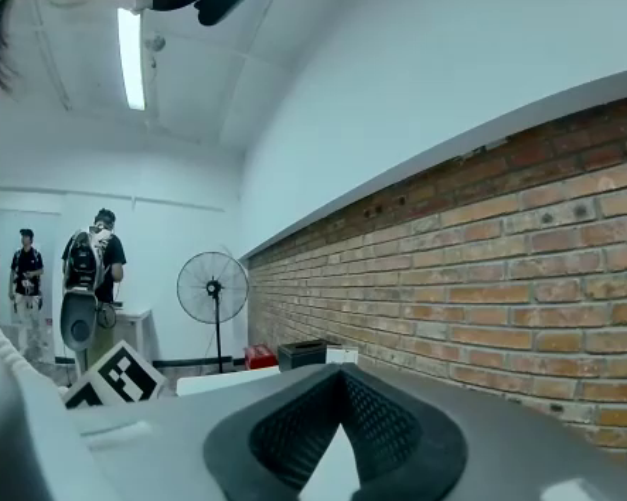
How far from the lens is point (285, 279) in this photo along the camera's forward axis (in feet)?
6.031

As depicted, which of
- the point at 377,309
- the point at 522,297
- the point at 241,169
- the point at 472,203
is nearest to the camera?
the point at 522,297

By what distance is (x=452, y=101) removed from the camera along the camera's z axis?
47.2 centimetres

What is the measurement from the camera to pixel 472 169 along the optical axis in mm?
549

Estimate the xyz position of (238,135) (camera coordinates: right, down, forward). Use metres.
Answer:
(-1.178, -1.762, 3.051)

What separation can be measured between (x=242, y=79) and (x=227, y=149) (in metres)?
1.495

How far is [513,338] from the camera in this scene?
40.1 centimetres

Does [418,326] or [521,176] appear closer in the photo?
[521,176]

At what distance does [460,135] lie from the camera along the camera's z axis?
0.460 metres

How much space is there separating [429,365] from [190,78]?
3.505 metres

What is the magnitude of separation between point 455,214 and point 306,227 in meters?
1.075

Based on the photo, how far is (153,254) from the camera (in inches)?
107.18

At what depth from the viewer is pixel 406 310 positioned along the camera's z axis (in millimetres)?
725

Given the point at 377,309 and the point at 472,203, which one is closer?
the point at 472,203

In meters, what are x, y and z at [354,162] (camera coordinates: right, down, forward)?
(0.167, -0.374, 0.856)

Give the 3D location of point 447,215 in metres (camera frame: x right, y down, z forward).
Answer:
(0.439, -0.117, 0.620)

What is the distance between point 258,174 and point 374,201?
181.7 cm

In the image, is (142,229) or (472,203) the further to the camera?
(142,229)

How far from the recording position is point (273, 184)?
179.8 cm

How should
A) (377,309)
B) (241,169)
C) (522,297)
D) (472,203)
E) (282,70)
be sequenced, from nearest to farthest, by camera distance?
(522,297)
(472,203)
(377,309)
(282,70)
(241,169)

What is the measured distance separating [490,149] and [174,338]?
3649mm

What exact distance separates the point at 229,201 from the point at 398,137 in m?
3.165

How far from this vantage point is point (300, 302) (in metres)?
1.522
